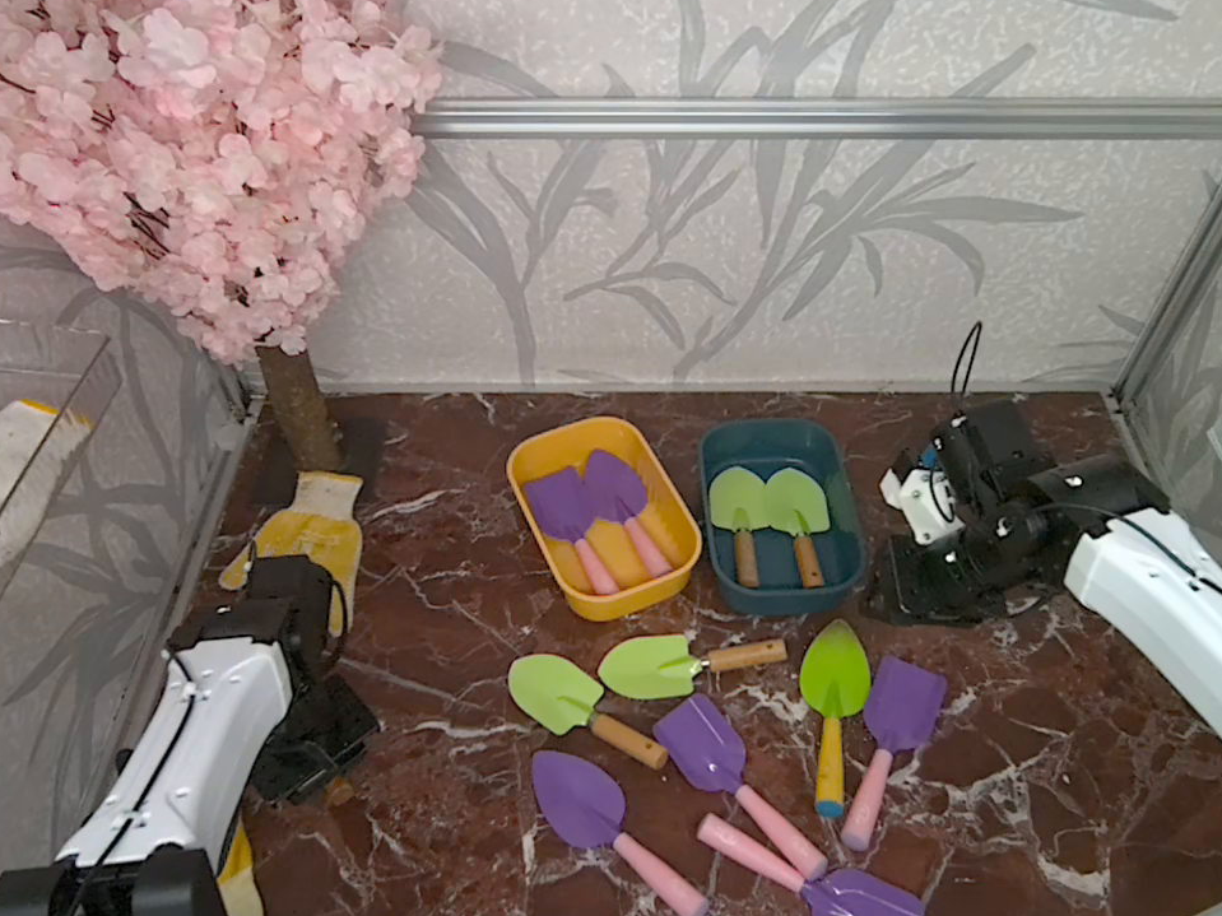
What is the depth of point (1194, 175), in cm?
104.3
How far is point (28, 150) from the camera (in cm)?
72.0
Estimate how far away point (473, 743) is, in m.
0.92
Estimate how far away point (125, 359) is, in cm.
103.2
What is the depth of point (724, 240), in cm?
111.1
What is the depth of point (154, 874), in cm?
42.2
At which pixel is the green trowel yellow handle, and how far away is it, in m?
(833, 673), 0.971 m
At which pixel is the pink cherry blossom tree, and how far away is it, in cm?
(215, 94), 68.6 cm
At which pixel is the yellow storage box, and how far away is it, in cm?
(600, 519), 109.1 cm
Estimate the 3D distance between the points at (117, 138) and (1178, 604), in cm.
83.7
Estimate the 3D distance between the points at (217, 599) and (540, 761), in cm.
41.7
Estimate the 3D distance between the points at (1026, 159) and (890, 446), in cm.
36.3
